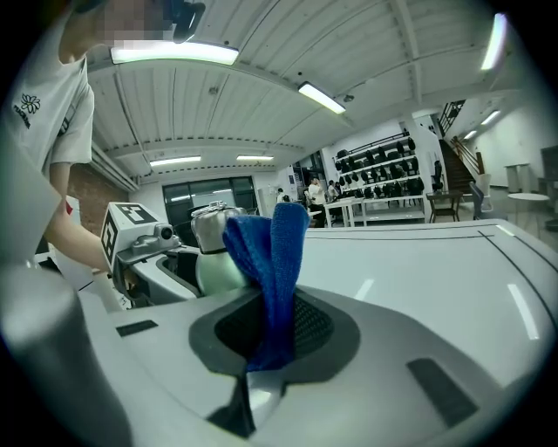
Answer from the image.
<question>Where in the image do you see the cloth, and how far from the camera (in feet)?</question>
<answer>(271, 280), 0.3 ft</answer>
